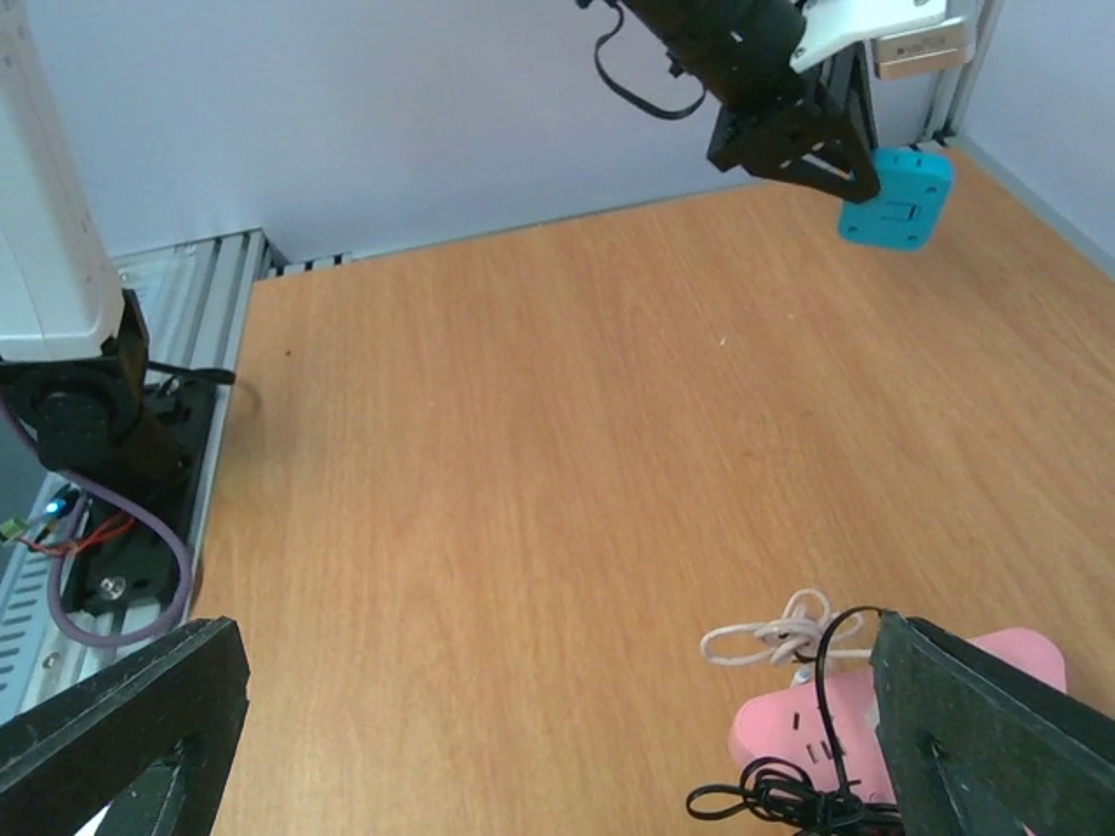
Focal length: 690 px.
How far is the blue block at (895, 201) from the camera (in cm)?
41.0
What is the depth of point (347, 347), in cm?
57.7
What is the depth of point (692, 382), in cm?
50.8
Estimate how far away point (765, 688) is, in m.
0.361
